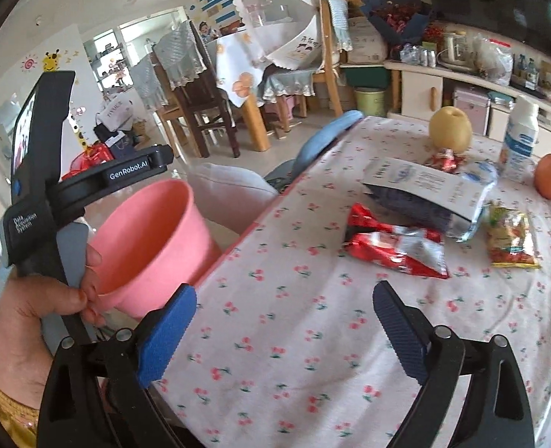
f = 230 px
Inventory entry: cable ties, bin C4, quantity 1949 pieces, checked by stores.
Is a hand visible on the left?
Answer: Yes, a hand is visible at the left edge.
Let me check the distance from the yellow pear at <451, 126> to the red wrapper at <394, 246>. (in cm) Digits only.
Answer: 24.1
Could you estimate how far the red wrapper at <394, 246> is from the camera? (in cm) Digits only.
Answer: 18.5
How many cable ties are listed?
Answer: The entry lists 1949 pieces.
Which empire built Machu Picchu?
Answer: The Inca Empire built Machu Picchu.
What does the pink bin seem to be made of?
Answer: Smooth plastic.
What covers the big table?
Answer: A white cloth with a floral pattern.
